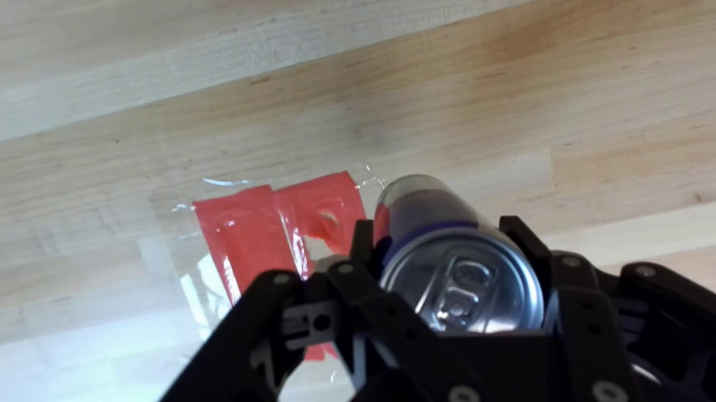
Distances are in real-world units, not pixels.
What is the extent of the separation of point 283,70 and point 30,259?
27.0 centimetres

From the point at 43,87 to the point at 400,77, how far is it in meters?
0.26

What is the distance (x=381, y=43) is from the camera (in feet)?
0.92

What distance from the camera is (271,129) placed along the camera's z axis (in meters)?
0.30

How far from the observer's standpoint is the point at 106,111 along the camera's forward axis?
0.30 m

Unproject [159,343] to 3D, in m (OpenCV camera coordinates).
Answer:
(-0.177, 0.130, 0.359)

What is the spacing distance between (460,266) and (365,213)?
0.610ft

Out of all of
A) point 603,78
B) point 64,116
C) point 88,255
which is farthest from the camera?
point 88,255

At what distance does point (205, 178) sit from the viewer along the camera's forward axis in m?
0.32

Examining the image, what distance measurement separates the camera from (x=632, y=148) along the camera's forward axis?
0.29 m

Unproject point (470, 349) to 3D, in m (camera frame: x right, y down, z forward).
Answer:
(0.024, 0.034, 0.090)

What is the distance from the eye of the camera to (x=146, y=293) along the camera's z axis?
1.133 ft

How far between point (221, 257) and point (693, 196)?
36.0cm

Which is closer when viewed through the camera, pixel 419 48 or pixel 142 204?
pixel 419 48

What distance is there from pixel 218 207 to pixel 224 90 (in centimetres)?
9.1

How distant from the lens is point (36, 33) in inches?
11.55

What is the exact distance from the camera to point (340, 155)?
30.4 centimetres

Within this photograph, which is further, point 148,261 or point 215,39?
point 148,261

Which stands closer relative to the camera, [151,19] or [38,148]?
[151,19]

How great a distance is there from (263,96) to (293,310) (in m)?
0.22

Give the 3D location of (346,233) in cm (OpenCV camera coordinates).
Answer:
(-1.2, 2.9, 32.0)

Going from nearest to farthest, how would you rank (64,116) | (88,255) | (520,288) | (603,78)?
(520,288), (603,78), (64,116), (88,255)

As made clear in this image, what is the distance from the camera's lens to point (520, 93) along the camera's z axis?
0.28 meters
